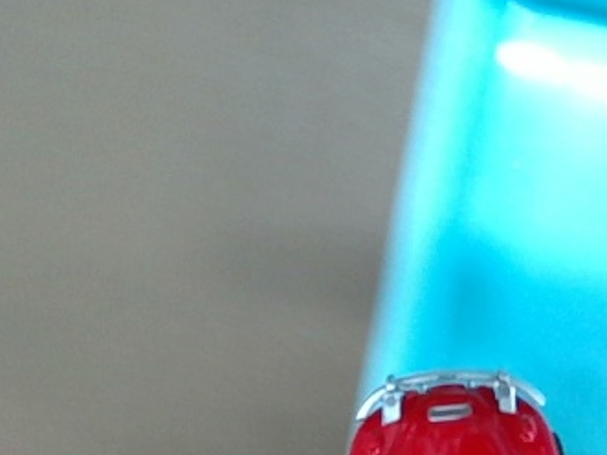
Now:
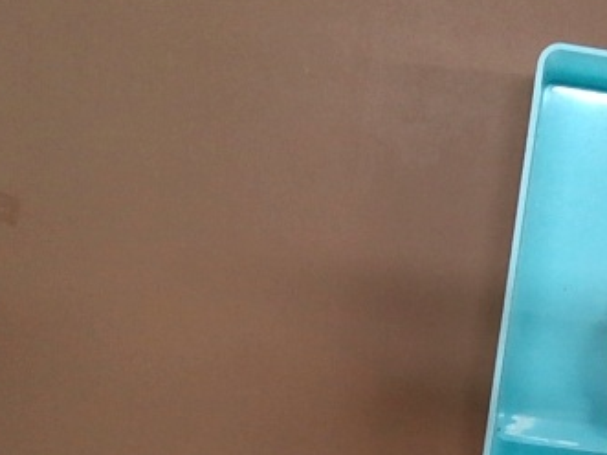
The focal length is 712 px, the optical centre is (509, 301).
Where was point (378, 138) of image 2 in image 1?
[210, 80]
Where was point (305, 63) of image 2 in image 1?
out of view
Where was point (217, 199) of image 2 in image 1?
out of view
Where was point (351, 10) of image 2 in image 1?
out of view
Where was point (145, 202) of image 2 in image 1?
out of view
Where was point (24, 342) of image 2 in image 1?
out of view
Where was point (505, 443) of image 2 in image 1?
out of view
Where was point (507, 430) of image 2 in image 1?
out of view
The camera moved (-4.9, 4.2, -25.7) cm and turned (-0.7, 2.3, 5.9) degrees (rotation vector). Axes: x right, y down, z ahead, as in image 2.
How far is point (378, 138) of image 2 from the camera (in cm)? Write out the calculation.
Same point in image 1: (210, 80)
Lens distortion: small
Without the rotation = (210, 80) rotated by (0.7, -2.3, -5.9) degrees = (152, 100)
Parallax in x = 152 − 378 = -226 px
Pixels from centre = 152 − 509 = -357 px
Depth = (focal length × move right − pixels from centre × move ahead) / parallax = (712 × (-4.9) − (-357) × (-25.7)) / (-226) = (-3488.8 − 9174.9) / (-226) = -12663.7 / (-226) = 56.0 cm
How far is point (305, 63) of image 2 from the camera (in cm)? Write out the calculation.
Same point in image 1: out of view, so can't triangulate
Depth ≈ 54.3 cm
